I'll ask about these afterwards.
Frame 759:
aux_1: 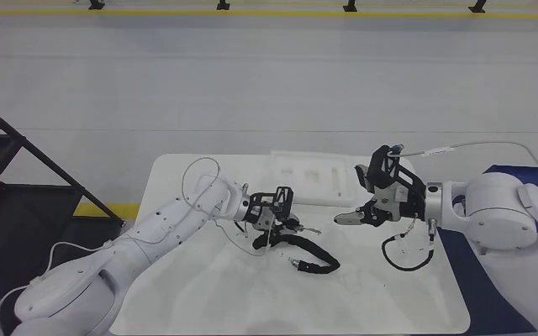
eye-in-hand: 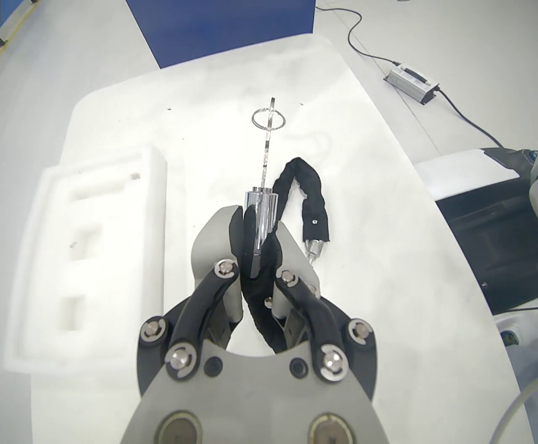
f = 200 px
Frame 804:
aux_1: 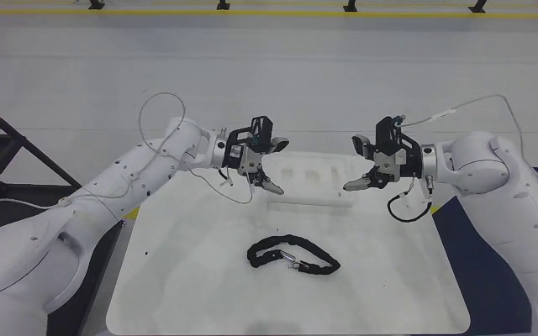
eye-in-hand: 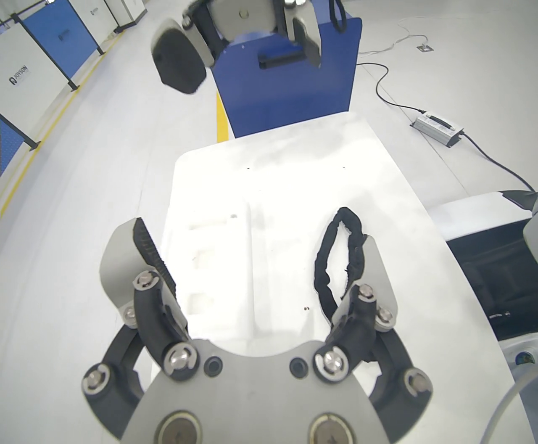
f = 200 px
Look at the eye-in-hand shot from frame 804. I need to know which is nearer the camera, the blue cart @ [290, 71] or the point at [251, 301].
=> The point at [251, 301]
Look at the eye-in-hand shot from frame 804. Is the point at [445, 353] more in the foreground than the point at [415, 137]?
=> Yes
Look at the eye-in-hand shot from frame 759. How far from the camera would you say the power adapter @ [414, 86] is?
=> 104.5 cm
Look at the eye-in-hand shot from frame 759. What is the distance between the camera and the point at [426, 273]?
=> 23.6 cm
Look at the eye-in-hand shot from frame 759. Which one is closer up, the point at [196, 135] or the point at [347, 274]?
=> The point at [347, 274]
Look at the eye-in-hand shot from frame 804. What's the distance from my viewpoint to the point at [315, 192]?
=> 48.7 cm
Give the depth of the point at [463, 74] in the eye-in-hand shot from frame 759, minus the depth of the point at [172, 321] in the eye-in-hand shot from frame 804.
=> 106.0 cm
